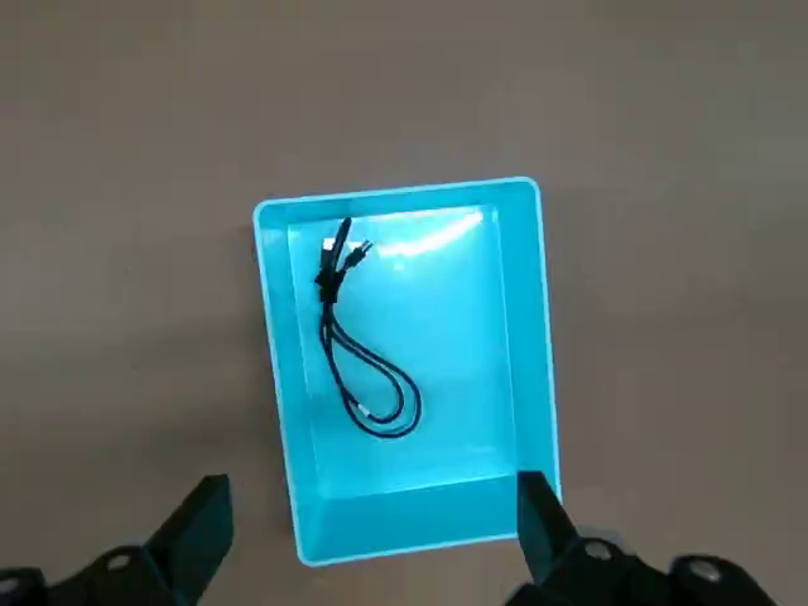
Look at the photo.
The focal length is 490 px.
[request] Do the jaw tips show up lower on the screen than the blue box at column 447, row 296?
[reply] Yes.
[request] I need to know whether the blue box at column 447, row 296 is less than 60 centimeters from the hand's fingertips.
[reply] Yes.
